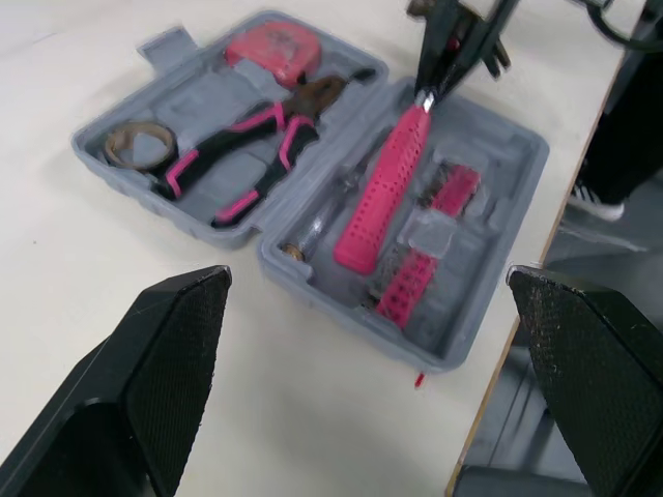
The tape roll at (140,128) — depth?
A: 7.9 cm
B: 14.2 cm
C: 25.6 cm
Answer: C: 25.6 cm
Would the spot at pixel (352,290) be farther from the viewpoint than the spot at pixel (534,154)?
A: Yes
B: No
Answer: B: No
distance camera the spot at pixel (217,78)
A: 29.1 cm
B: 60.3 cm
Answer: A: 29.1 cm
Kindly provide the distance between the spot at pixel (402,99) and the tape roll at (140,128).
A: 5.3 cm
B: 33.7 cm
C: 18.2 cm
D: 9.9 cm
Answer: C: 18.2 cm
Is the spot at pixel (300,92) in excess of 40 cm from the lens?
A: Yes
B: No
Answer: B: No
Please report the distance between the lens and the spot at pixel (208,214).
A: 23.3 cm
B: 11.8 cm
Answer: A: 23.3 cm
Find which of the spot at pixel (402,99) and the spot at pixel (136,206) lies farther from the camera.
A: the spot at pixel (402,99)
B: the spot at pixel (136,206)
Answer: A: the spot at pixel (402,99)
